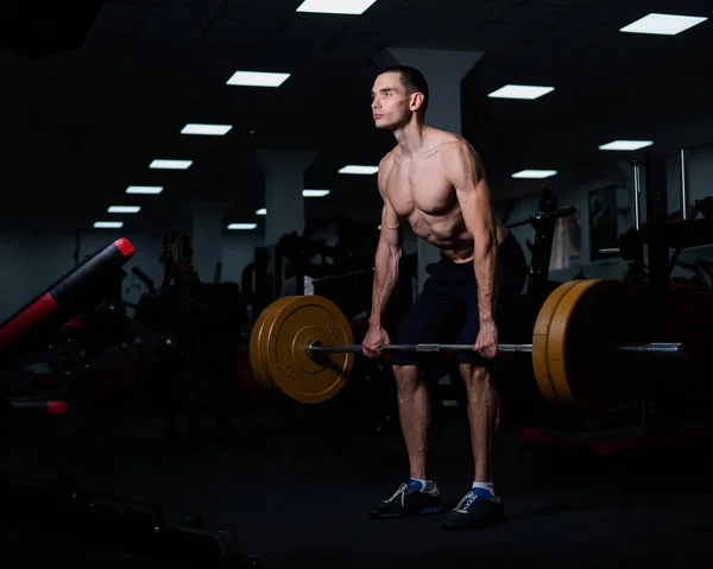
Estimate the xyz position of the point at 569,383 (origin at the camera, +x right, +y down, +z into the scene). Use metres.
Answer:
(0.46, 0.21, 2.08)

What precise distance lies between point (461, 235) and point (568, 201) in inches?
442

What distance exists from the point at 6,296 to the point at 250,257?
456cm

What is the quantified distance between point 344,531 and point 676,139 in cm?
896

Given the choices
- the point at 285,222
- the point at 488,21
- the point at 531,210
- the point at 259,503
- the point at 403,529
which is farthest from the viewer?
the point at 531,210

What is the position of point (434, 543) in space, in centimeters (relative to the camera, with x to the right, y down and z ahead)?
(19, 64, 237)

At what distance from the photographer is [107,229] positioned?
55.5ft

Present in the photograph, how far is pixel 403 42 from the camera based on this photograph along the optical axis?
681 cm

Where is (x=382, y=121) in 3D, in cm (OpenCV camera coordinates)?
(7, -46, 268)

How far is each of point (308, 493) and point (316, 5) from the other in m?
3.73

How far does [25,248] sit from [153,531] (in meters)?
15.6

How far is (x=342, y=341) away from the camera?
3.06 meters

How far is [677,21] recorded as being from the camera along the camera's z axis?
21.2ft

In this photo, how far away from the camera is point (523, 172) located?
12516mm

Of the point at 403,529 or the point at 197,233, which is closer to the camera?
the point at 403,529

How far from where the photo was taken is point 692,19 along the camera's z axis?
21.0 feet

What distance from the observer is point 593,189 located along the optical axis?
12.9 meters

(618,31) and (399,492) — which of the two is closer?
(399,492)

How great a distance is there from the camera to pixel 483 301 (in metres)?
2.54

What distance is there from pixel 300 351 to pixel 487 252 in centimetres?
70

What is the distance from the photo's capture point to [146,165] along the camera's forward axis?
37.9ft

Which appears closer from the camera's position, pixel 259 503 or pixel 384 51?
pixel 259 503

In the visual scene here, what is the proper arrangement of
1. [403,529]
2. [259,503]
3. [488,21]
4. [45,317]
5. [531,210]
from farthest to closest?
[531,210] > [488,21] > [259,503] > [403,529] > [45,317]
